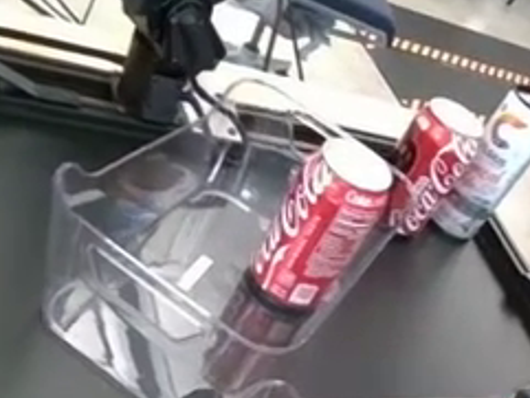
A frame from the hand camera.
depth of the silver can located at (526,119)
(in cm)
63.4 cm.

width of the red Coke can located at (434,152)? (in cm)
6.0 cm.

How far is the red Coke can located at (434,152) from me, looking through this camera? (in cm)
62.7 cm.

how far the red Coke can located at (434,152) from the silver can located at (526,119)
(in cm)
9.0 cm.

